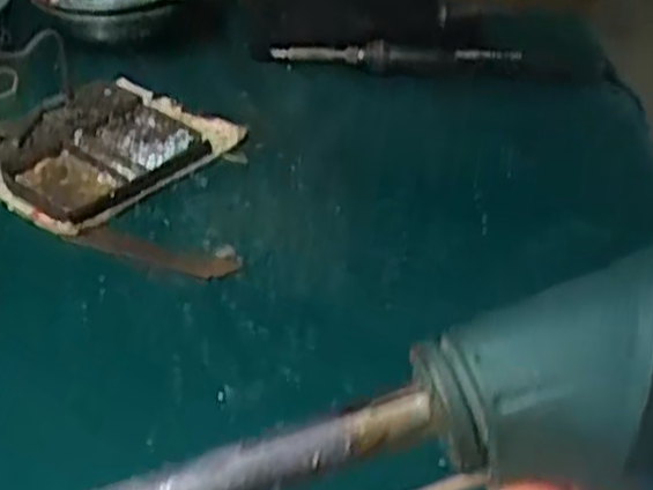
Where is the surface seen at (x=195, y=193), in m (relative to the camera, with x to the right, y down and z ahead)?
(-0.077, -0.030, 0.504)

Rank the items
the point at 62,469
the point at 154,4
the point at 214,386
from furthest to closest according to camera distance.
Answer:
the point at 154,4 > the point at 214,386 > the point at 62,469

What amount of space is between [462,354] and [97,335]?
0.264 m

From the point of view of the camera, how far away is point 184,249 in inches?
18.05

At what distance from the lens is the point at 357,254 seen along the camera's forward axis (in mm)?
470

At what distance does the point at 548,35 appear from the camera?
71.7 cm

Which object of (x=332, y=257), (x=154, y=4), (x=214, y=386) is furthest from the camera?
(x=154, y=4)

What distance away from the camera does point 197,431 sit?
0.357 meters

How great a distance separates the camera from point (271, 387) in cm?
37.6

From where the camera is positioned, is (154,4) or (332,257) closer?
(332,257)

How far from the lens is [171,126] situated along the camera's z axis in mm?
547

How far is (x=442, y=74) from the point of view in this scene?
2.150 feet

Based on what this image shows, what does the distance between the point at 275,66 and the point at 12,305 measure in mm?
305

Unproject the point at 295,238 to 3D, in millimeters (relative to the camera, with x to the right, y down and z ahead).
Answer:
(-17, -4, 479)

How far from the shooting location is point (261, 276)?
444mm

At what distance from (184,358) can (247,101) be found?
0.864 feet

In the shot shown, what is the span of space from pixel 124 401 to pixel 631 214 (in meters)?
0.507

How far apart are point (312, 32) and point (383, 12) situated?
0.184ft

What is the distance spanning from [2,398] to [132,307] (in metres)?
0.074

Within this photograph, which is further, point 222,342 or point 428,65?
point 428,65

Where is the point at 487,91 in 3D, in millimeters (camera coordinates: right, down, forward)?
(122, -116, 658)

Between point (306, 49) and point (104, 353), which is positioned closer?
point (104, 353)

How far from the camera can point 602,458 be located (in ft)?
0.567
